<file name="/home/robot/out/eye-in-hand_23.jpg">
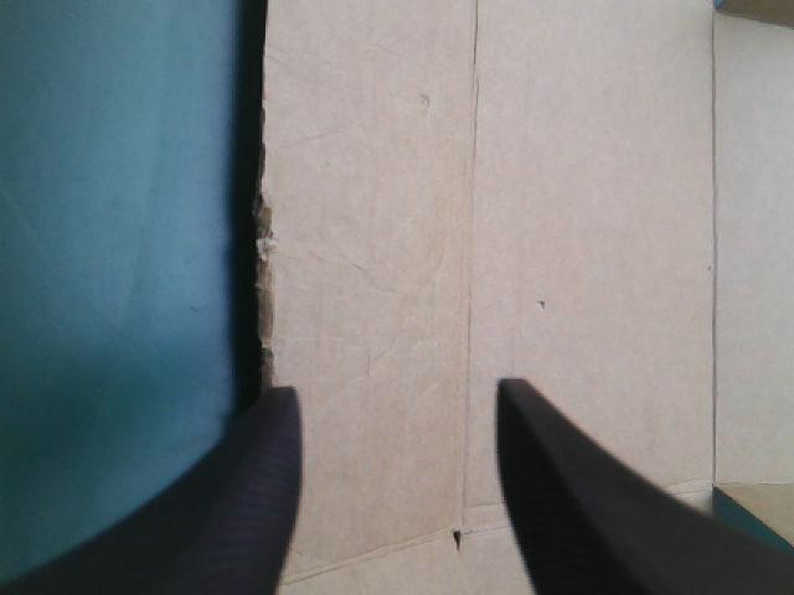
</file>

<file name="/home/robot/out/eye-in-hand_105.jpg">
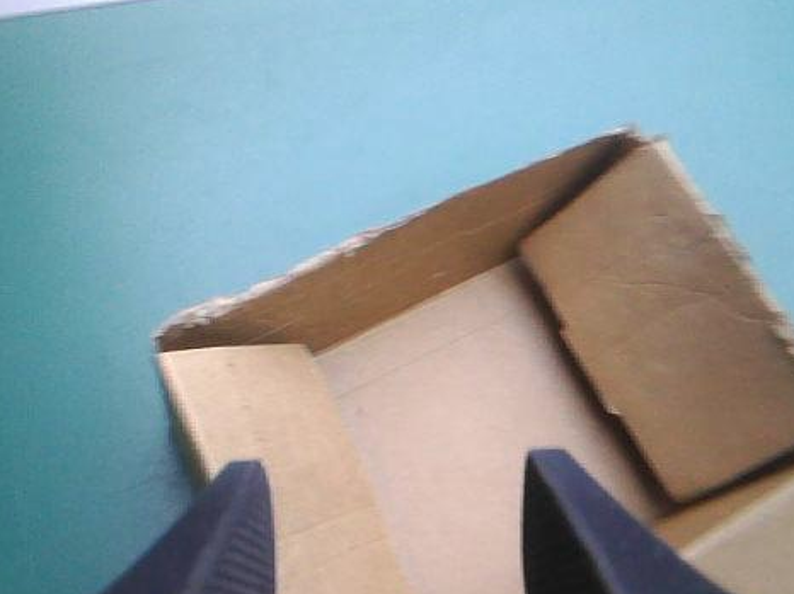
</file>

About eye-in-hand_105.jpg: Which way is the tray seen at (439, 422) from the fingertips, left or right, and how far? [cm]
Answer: right: 3.0 centimeters
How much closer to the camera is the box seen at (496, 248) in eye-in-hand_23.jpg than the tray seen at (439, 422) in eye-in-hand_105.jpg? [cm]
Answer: 22.0 centimeters
